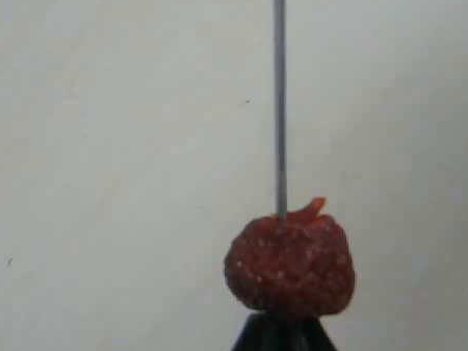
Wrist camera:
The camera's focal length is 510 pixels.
I'm wondering whether the threaded date is less wide than 1.6 in.
1) Yes
2) No
1

From where the camera stands, is the threaded date or the skewer closer?
1) the skewer
2) the threaded date
2

